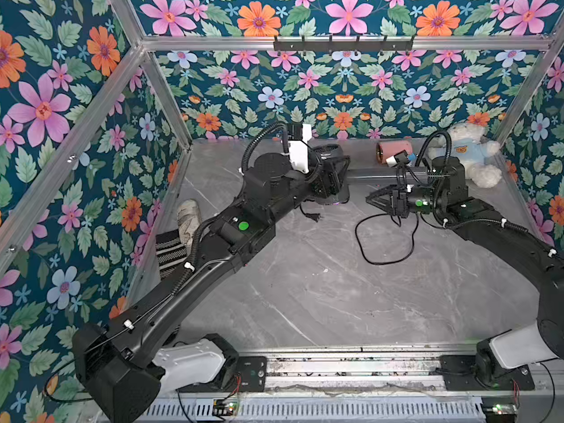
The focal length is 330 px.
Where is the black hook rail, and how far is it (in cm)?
(331, 45), 93.4 cm
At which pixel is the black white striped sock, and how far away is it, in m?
(164, 246), 0.950 m
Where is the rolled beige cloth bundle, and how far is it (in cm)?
(188, 213), 99.1 cm
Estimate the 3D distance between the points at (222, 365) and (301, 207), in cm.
49.7
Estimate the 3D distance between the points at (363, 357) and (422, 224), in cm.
41.9
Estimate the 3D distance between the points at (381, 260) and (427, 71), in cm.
60.6
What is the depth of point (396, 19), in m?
0.916
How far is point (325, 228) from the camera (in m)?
1.002
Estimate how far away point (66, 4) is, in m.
0.708
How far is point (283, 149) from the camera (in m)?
0.576
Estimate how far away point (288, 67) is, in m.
1.030
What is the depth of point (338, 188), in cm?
61.0
